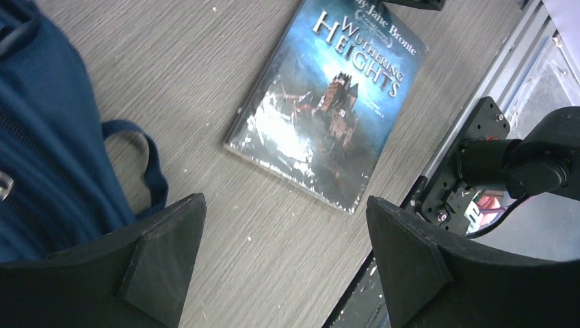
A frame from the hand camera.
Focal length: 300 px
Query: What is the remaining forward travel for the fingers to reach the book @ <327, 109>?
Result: 15.0 centimeters
